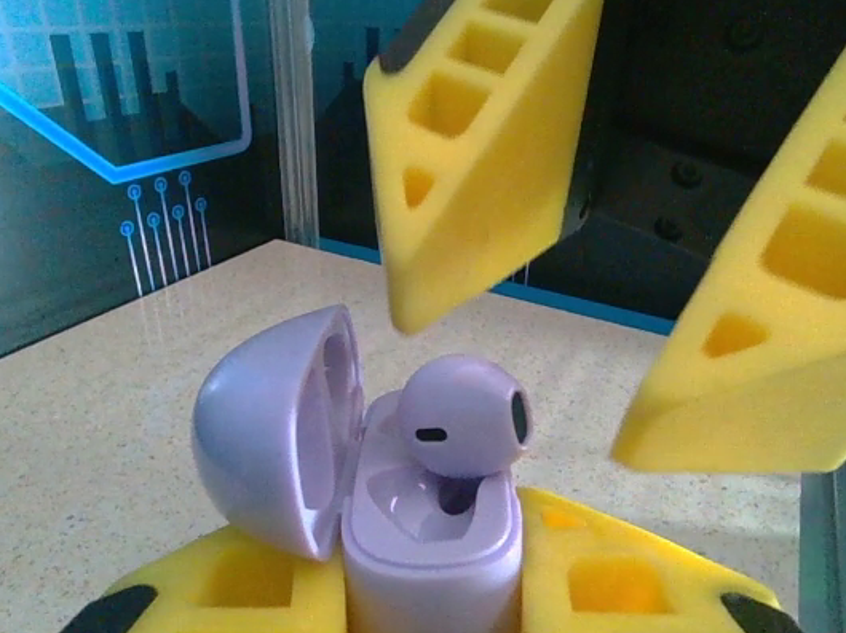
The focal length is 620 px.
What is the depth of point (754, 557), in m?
0.413
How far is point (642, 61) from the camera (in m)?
0.123
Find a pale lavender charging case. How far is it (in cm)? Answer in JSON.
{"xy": [297, 464], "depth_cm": 6.0}
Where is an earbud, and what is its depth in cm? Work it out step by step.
Pixel: (462, 412)
Endpoints: (404, 438), (524, 394)
Apparent span = √((524 − 404)² + (438 − 394)²) = 128 px
Real span ≈ 1.5 cm
Depth = focal length × real span / apparent span = 620 × 1.5 / 128 = 7.3 cm
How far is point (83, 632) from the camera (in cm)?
5.5
